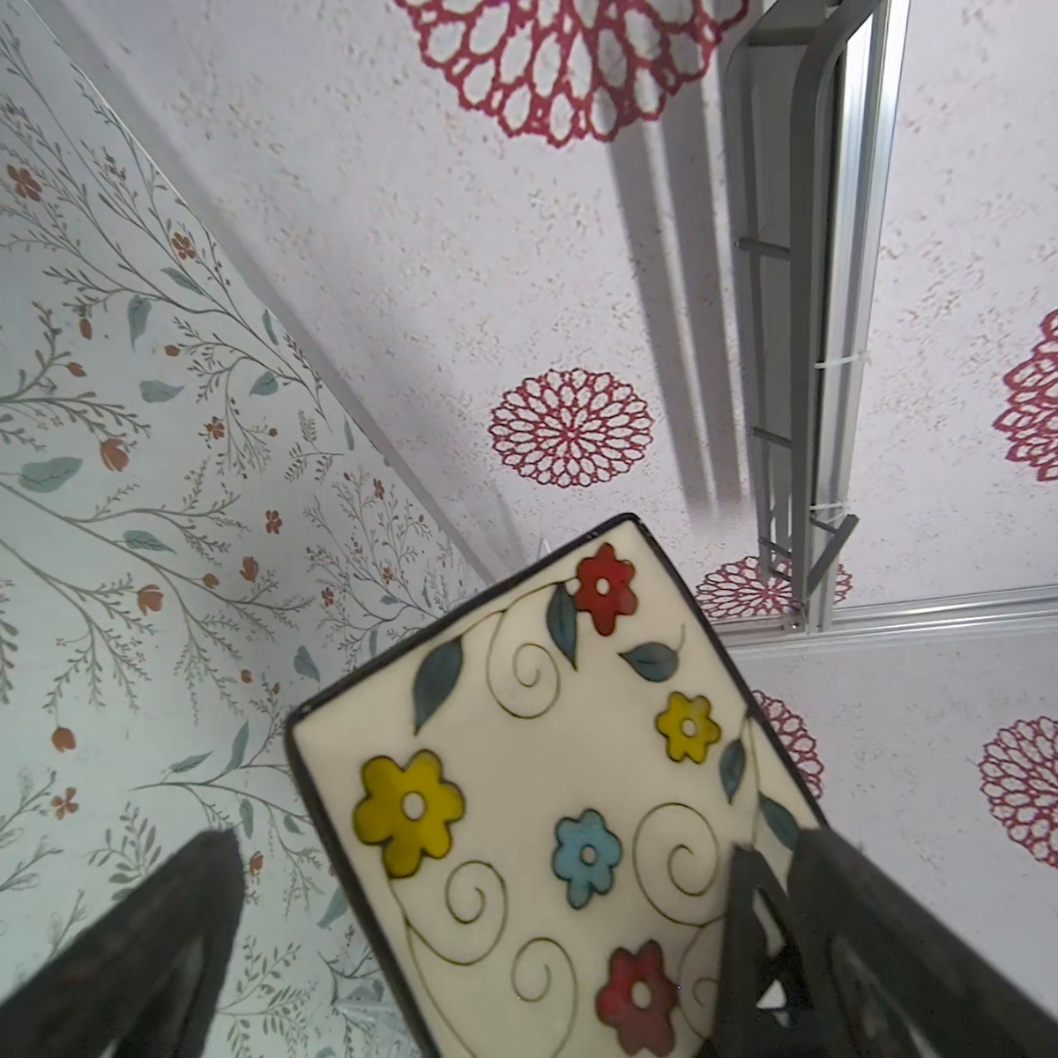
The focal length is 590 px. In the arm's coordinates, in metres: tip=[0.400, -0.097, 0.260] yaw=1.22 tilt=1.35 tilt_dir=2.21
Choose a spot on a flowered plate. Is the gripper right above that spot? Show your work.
Flowered plate: pixel (546, 805)
Where the gripper would land: left of the image
Error right in the image ≈ 0.186 m
Error up in the image ≈ 0.022 m
Image right, in the arm's axes = (cos(yaw), sin(yaw)) = (cos(1.22), sin(1.22)) = (0.344, 0.939)
Image up, in the arm's axes = (-sin(yaw), cos(yaw)) = (-0.939, 0.344)
Move = error right × image right + error up × image up = 0.186 × (0.344, 0.939) + 0.022 × (-0.939, 0.344) = (0.043, 0.182) m
Target = tip + move = (0.400, -0.097) + (0.043, 0.182) = (0.443, 0.085) m
Distance to move = √(0.043² + 0.182²) = 0.187 m
Lined up (within 0.02 m)? 0.187 ≥ 0.02, so no
